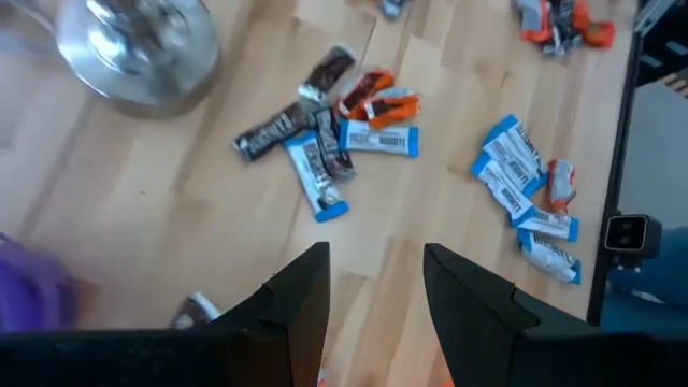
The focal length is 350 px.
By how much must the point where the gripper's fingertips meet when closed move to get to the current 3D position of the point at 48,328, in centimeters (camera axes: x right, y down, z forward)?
(-21.1, 7.0, 12.3)

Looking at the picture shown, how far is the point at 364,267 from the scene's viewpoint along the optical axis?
36.3 cm

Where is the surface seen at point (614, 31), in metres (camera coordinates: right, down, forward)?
(0.375, -0.232, 0.483)

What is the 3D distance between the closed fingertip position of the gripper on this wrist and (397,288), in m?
0.274

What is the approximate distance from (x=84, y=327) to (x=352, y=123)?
1.004 ft

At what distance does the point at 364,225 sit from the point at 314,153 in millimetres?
92

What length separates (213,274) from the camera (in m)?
0.326

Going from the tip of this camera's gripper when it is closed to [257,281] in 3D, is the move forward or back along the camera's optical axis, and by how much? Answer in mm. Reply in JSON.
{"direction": "forward", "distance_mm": 226}

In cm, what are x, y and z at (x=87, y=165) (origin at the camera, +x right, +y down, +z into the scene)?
(-23.5, -2.9, 31.1)

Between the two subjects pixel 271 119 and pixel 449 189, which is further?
pixel 449 189

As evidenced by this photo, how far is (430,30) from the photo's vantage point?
0.421m

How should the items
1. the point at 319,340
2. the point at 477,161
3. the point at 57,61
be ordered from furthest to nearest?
the point at 477,161, the point at 57,61, the point at 319,340

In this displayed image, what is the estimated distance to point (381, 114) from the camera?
36.1 cm

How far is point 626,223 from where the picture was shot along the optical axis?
1.368ft

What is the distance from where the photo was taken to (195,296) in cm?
31.5

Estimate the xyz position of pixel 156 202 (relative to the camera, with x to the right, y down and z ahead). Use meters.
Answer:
(-0.177, 0.005, 0.322)

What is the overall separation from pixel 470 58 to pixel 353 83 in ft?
0.546

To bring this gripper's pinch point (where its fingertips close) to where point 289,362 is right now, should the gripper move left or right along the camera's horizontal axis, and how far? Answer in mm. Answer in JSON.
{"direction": "left", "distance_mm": 20}

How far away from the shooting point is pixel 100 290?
302 millimetres

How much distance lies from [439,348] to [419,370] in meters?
0.031

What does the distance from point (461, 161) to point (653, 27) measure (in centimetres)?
41.5

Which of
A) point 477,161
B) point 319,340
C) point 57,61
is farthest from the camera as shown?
point 477,161

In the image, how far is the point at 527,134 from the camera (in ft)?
1.436

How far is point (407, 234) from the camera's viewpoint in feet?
1.245

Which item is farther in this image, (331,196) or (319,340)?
(331,196)

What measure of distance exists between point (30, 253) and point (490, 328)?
1.164 feet
